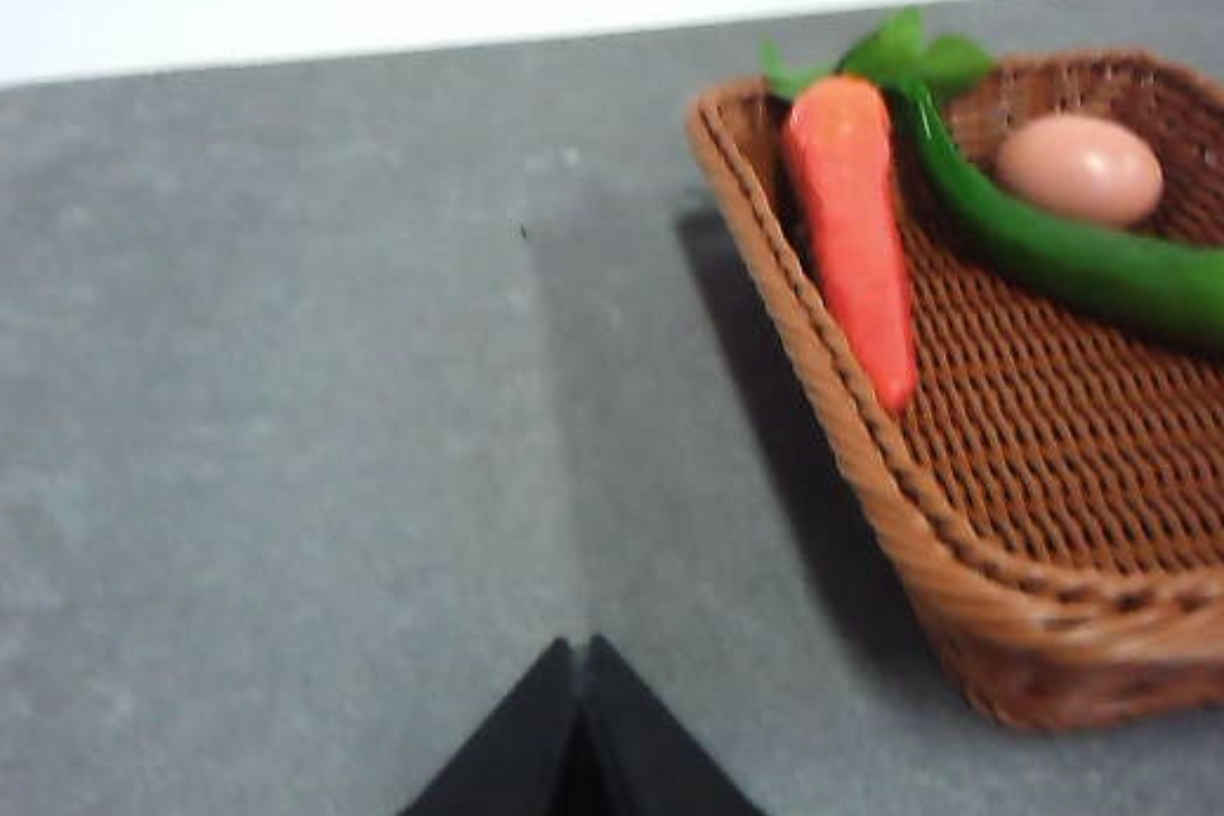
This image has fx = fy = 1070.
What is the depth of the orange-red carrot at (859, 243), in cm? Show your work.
Real size ≈ 2.8 cm
Edges: (812, 250), (899, 239)
Apparent size = √((899 - 812)² + (250 - 239)²) = 88 px
Distance = focal length · real size / apparent size = 1070 · 2.8 / 88 = 34.0 cm
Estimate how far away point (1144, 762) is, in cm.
23.9
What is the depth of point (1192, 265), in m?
0.330
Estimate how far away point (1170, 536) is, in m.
0.280
